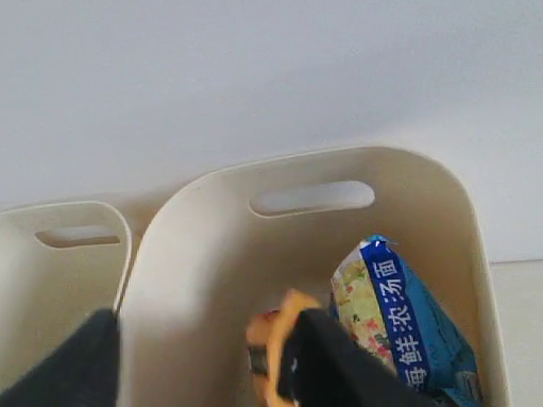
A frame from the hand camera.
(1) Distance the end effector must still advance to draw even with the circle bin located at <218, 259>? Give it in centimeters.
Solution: 21.7
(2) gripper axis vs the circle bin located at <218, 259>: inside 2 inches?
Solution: Nope
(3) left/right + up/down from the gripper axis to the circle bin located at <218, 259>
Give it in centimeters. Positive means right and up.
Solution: (0.8, -8.6)
